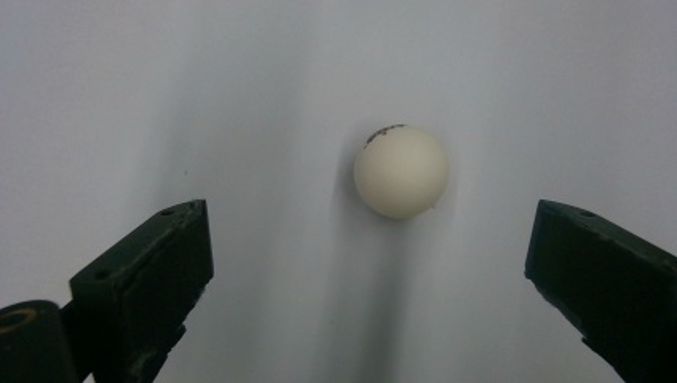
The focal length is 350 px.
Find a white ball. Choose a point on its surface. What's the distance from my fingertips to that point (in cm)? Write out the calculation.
Where the fingertips would meet: pixel (370, 211), depth ≈ 11.2 cm
White ball: pixel (401, 161), depth ≈ 13.3 cm
Forward = object depth − fingertip depth = 13.3 − 11.2 = 2.1 cm
Right of the fingertips ≈ 1.4 cm
Down from the fingertips ≈ -1.8 cm
Straight-line distance = √(forward² + right² + down²) = √(2.1² + 1.4² + (-1.8)²) = 3.1 cm
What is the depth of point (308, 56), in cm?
18.2
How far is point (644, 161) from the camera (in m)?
0.160
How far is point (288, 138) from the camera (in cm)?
17.7
